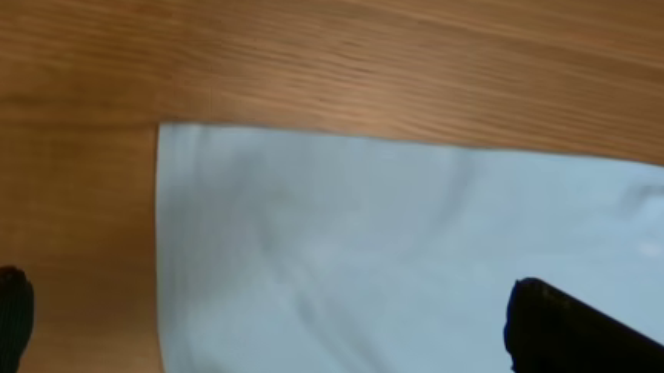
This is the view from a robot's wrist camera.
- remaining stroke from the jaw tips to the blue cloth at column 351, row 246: 16cm
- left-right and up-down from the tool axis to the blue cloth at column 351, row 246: right: 5cm and down: 12cm
